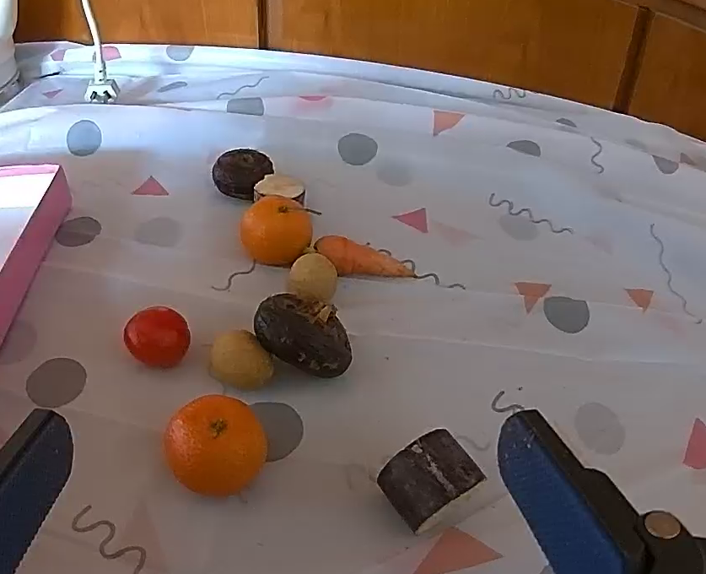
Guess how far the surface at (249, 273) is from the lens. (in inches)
About 11.7 inches
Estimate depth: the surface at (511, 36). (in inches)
About 18.3 inches
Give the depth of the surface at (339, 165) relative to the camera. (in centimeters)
About 39.3 centimeters
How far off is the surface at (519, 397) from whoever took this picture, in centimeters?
About 25.3 centimeters
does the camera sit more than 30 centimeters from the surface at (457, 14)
Yes
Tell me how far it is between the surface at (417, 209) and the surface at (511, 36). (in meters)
About 0.250 meters
